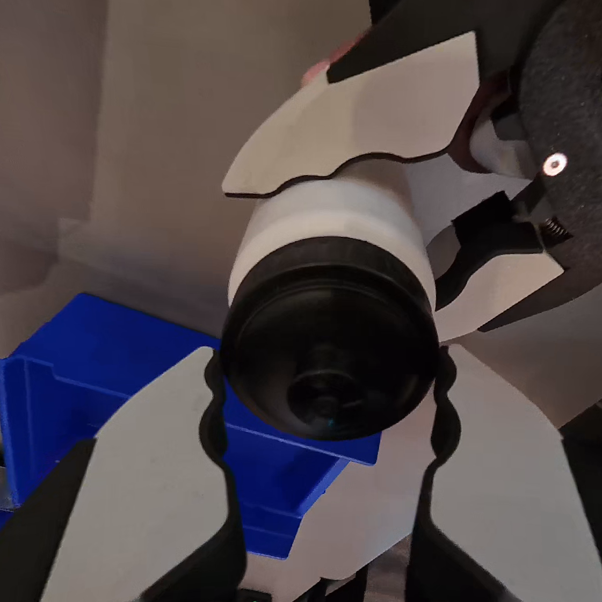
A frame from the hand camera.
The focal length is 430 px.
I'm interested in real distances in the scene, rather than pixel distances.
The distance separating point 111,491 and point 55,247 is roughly 33.4 centimetres.
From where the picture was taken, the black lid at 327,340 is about 11.7 centimetres away.
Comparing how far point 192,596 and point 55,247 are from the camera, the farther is point 55,247.
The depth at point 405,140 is 14.0 centimetres.
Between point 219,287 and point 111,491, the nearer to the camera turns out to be point 111,491.
